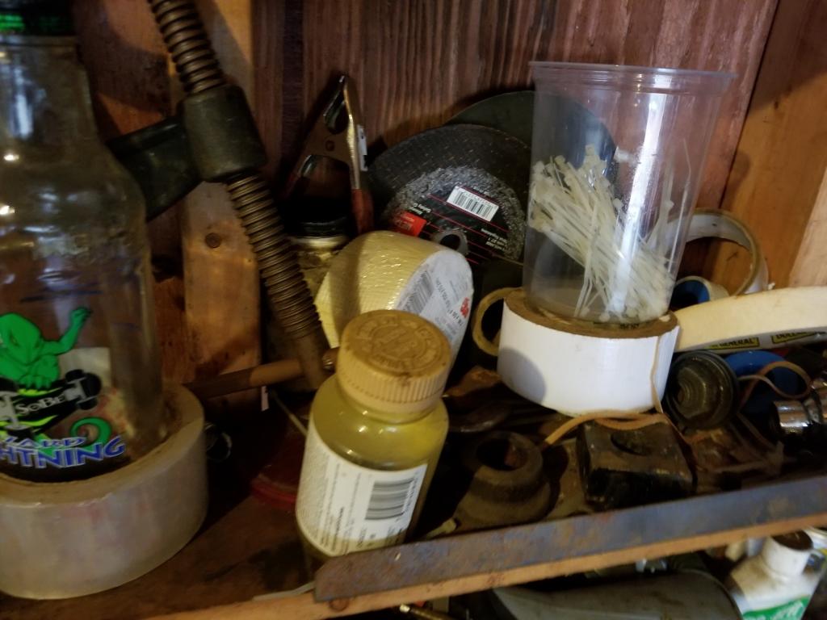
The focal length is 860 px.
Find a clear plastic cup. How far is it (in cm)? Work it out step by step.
Position in the image: (615, 186)
Opposite edges: (585, 317), (640, 67)
Span in pixels = sqrt((640 - 585)**2 + (317 - 67)**2) = 256 px
True span ~ 14.8 cm
Distance = focal length * true span / span in pixels = 860 * 14.8 / 256 = 49.7 cm
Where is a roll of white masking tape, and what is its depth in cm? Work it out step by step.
Position in the image: (583, 360)
Opposite edges: (501, 349), (667, 372)
Span in pixels = sqrt((667 - 501)**2 + (372 - 349)**2) = 168 px
True span ~ 9.2 cm
Distance = focal length * true span / span in pixels = 860 * 9.2 / 168 = 47.1 cm
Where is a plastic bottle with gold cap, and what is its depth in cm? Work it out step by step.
Position in the image: (374, 434)
Opposite edges: (339, 555), (409, 313)
Span in pixels = sqrt((409 - 339)**2 + (555 - 313)**2) = 252 px
True span ~ 10.9 cm
Distance = focal length * true span / span in pixels = 860 * 10.9 / 252 = 37.2 cm
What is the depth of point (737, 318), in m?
0.487
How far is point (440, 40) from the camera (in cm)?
51.4
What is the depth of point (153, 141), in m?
0.402
